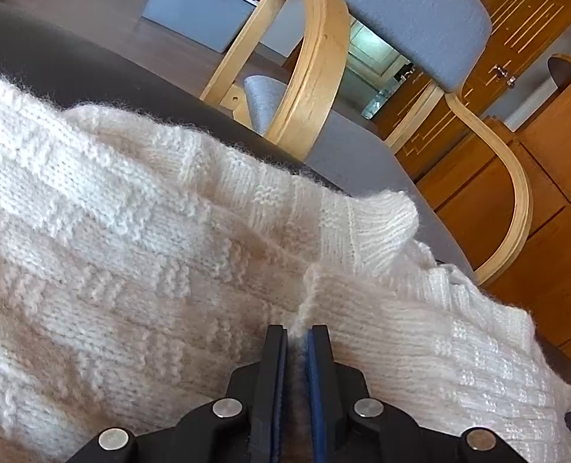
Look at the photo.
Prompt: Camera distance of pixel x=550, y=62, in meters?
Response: 1.220 meters.

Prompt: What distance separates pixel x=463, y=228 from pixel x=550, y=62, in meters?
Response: 0.934 meters.

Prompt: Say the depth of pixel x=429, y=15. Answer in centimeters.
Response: 57.7 centimeters.

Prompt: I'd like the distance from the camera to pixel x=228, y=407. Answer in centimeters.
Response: 7.6 centimeters.

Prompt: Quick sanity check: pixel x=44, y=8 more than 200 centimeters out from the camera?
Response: Nope.

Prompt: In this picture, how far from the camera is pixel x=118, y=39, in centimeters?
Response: 131.8 centimeters.

